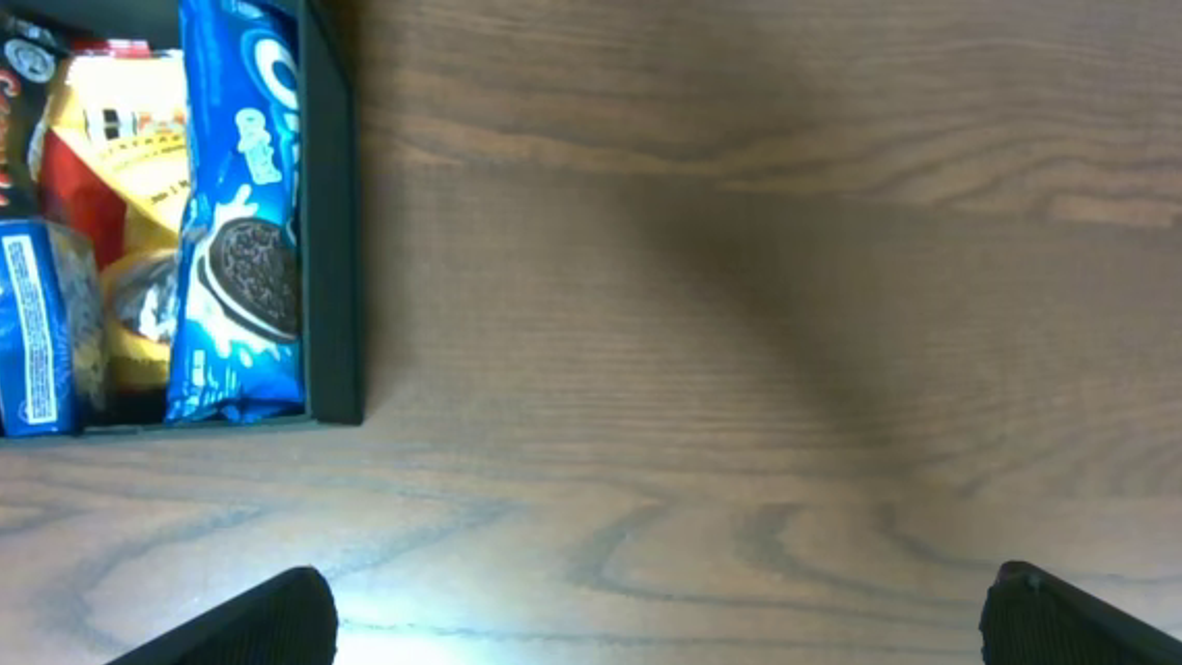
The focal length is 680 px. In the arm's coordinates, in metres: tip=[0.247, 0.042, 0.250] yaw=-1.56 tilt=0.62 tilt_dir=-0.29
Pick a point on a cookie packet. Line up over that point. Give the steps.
Cookie packet: at (241, 228)
Going straight down, the gripper lands at: (552, 516)
Gap right in the picture ≈ -0.120 m
Gap up in the picture ≈ 0.108 m
Picture right, in the arm's axes = (cos(yaw), sin(yaw)) = (cos(-1.56), sin(-1.56)) = (0.011, -1.000)
Picture up, in the arm's axes = (-sin(yaw), cos(yaw)) = (1.000, 0.011)
Move = gap right × picture right + gap up × picture up = -0.120 × (0.011, -1.000) + 0.108 × (1.000, 0.011) = (0.107, 0.121) m
Goal = tip + move = (0.247, 0.042) + (0.107, 0.121) = (0.354, 0.163) m
Length of the move = √(0.107² + 0.121²) = 0.162 m
Already lined up (within 0.02 m)? 0.162 ≥ 0.02, so no
